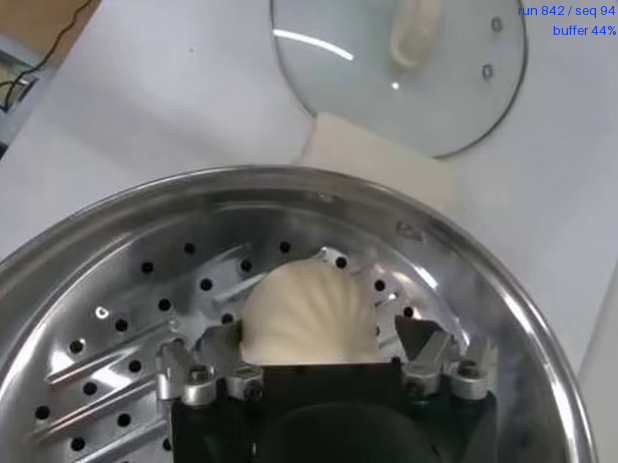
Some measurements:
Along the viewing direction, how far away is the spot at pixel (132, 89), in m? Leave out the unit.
0.377

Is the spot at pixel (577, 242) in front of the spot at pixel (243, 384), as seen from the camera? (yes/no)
No.

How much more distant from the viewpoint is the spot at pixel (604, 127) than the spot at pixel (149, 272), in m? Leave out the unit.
0.251

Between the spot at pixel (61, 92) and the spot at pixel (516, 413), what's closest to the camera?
spot at pixel (516, 413)

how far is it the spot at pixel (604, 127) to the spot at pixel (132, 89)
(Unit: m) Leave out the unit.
0.508

